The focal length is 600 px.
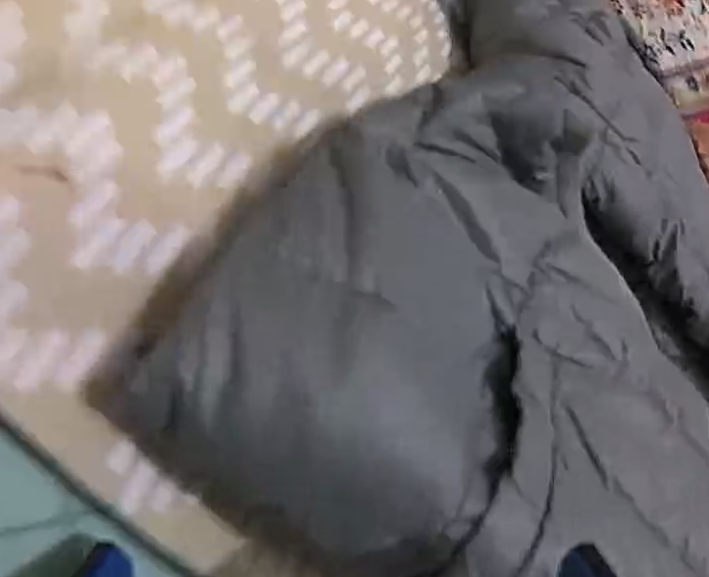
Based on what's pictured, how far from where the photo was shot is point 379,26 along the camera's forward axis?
24.2cm

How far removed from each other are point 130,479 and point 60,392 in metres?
0.025

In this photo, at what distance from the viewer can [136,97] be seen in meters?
0.147

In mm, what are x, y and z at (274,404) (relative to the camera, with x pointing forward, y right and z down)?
(122, -17, 24)

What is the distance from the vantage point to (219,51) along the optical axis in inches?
6.77

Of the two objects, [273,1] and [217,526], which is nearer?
[217,526]

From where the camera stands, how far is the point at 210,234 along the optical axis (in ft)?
0.506

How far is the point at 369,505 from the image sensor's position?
0.130 meters

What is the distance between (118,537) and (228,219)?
8.6cm

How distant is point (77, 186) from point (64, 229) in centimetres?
1.1

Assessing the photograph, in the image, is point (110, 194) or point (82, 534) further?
point (110, 194)

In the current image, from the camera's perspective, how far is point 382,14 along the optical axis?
248 mm

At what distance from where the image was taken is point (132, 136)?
0.143m

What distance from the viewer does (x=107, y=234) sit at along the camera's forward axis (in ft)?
0.435

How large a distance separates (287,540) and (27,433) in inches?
2.69

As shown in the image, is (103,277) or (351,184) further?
(351,184)

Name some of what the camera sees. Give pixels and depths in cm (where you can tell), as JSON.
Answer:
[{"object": "grey padded jacket", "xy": [432, 328]}, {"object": "beige blanket", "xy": [21, 6], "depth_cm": 12.6}]

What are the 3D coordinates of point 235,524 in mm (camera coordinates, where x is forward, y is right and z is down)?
(138, -29, 57)
